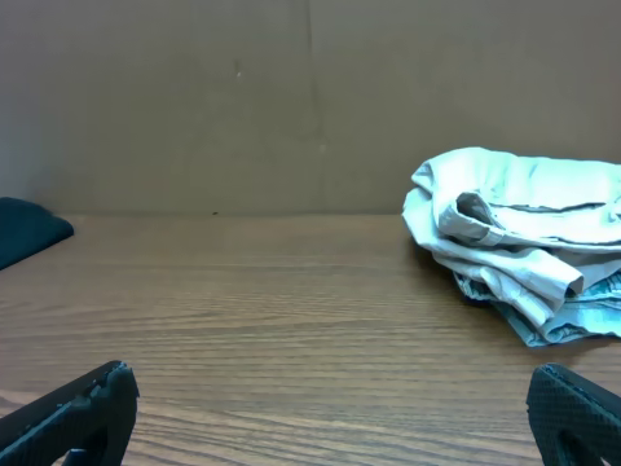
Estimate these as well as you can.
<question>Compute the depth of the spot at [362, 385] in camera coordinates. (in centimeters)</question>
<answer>33.3 cm</answer>
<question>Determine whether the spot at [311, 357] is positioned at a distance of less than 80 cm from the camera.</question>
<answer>Yes</answer>
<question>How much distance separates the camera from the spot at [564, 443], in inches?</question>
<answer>3.2 in</answer>
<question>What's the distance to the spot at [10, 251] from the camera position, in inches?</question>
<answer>24.0 in</answer>
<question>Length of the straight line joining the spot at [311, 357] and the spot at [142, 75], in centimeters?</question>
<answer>45.6 cm</answer>
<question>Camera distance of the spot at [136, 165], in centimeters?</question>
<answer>66.8 cm</answer>
